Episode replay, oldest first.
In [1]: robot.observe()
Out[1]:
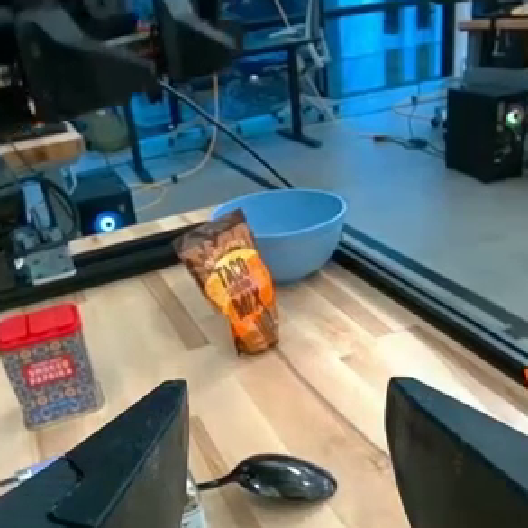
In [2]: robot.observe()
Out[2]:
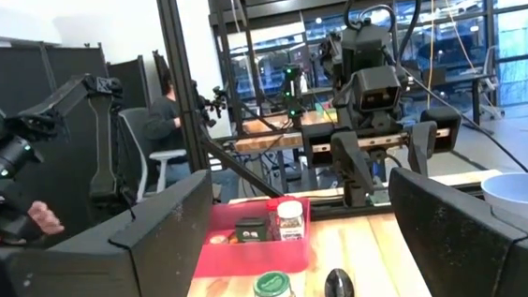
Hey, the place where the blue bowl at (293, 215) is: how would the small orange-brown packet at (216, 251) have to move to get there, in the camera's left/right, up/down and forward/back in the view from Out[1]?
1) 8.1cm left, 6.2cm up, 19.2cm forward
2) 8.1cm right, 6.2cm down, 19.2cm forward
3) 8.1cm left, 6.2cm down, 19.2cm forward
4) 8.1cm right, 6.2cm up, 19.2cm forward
4

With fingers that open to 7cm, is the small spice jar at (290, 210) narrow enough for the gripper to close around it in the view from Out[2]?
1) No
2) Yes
2

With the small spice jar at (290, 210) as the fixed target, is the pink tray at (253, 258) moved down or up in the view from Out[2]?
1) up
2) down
1

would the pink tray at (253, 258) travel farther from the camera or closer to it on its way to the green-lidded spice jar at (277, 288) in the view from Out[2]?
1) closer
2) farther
1

